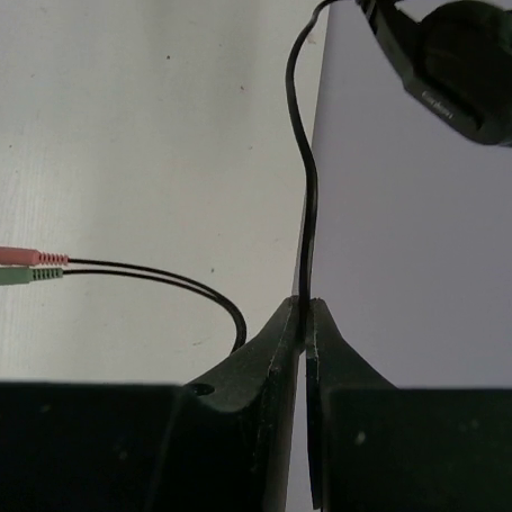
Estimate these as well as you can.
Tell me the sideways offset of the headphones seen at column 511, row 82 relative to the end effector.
Right by 0.103 m

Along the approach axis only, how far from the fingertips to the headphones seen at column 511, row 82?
0.132 m

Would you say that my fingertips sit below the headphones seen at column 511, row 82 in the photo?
Yes

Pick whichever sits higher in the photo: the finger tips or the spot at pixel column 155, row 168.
The spot at pixel column 155, row 168

